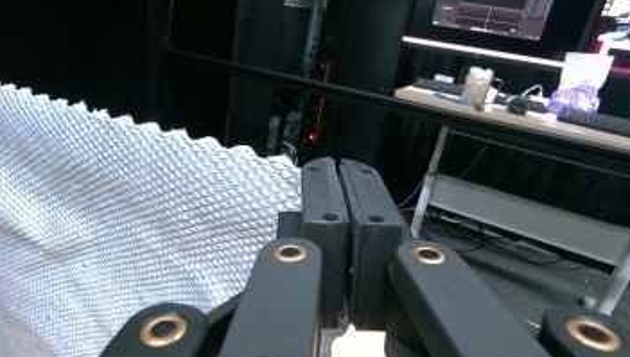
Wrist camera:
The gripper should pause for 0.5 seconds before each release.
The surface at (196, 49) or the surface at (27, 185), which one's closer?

The surface at (27, 185).

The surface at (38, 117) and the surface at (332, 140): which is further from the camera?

The surface at (332, 140).

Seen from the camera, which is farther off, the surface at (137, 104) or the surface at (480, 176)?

The surface at (480, 176).

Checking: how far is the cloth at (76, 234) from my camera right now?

0.16 m.

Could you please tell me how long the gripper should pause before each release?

0.5 seconds

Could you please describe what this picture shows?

A dark two-fingered gripper is in front of a white textured cloth with a wavy edge, with a desk, a monitor and other equipment in the dim background.

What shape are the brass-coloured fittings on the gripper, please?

They are round, like rings.

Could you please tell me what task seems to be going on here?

The gripper seems to be handling a white textured cloth.

